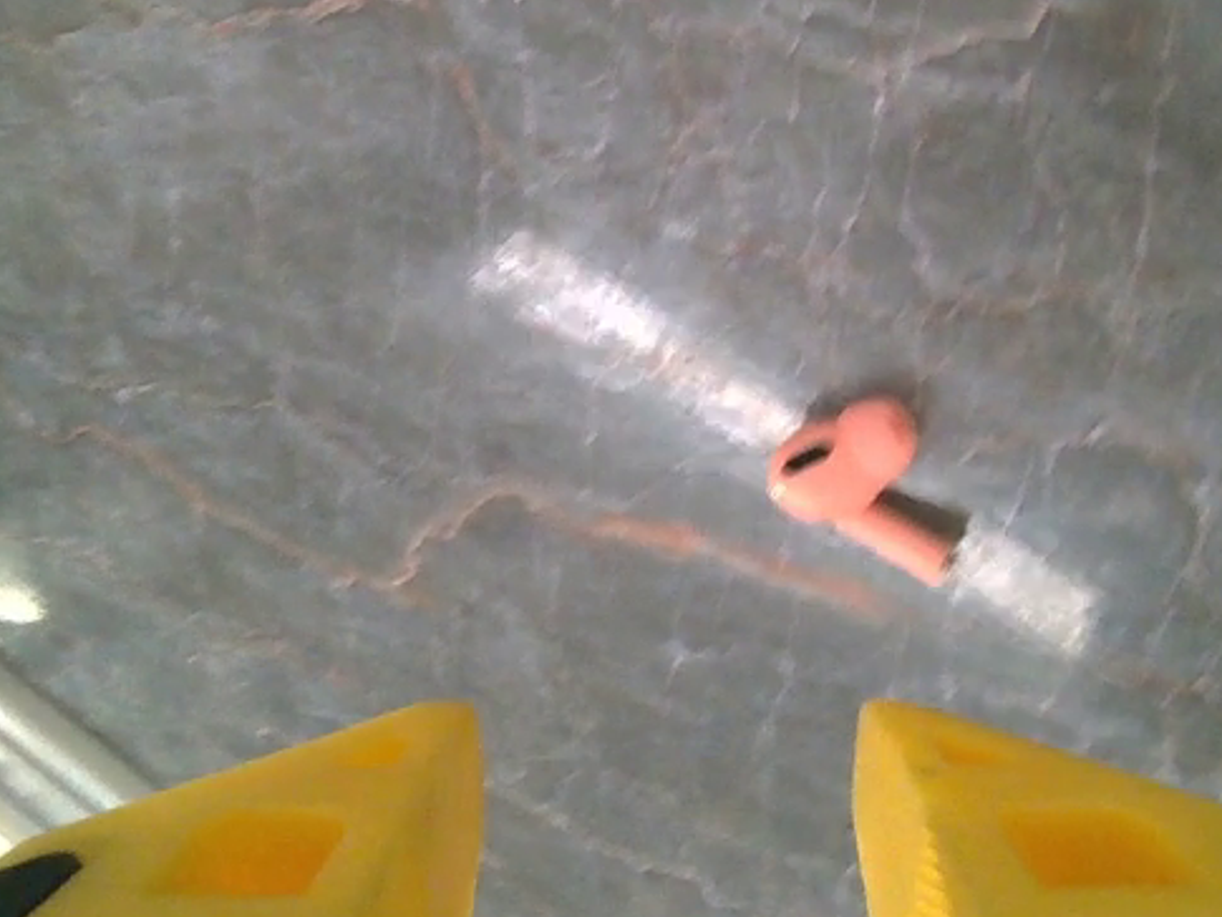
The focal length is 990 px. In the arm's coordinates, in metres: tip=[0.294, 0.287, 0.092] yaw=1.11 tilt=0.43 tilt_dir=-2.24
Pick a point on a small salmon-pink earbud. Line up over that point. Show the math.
Small salmon-pink earbud: pixel (832, 472)
Going straight down, the gripper lands at: (841, 475)
Error right in the picture ≈ -0.002 m
Error up in the picture ≈ 0.000 m
Picture right, in the arm's axes = (cos(yaw), sin(yaw)) = (cos(1.11), sin(1.11)) = (0.445, 0.896)
Picture up, in the arm's axes = (-sin(yaw), cos(yaw)) = (-0.896, 0.445)
Move = error right * picture right + error up * picture up = -0.002 * (0.445, 0.896) + 0.000 * (-0.896, 0.445) = (-0.001, -0.002) m
Target = tip + move = (0.294, 0.287) + (-0.001, -0.002) = (0.293, 0.285) m
Length of the move = sqrt((-0.001)^2 + (-0.002)^2) = 0.002 m
Lined up to begin with (within 0.02 m)? 0.002 < 0.02, so yes
